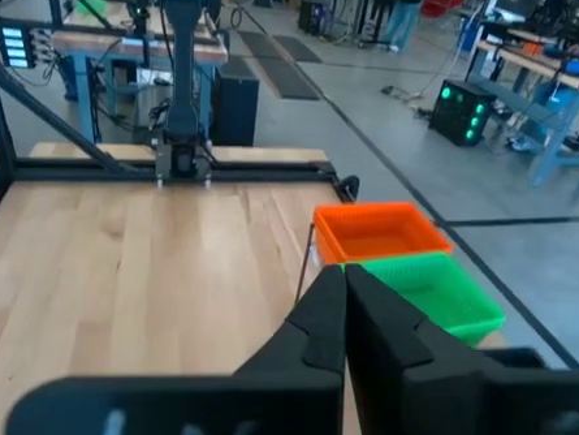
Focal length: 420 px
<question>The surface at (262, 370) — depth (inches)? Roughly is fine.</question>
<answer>2 in</answer>
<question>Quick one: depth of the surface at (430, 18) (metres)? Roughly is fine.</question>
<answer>5.68 m</answer>
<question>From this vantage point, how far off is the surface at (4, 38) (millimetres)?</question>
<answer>1858 mm</answer>
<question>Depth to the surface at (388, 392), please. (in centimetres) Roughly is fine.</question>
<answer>7 cm</answer>
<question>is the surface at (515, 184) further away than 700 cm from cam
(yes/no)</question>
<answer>no</answer>
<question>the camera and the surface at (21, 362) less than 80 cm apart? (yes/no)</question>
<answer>yes</answer>
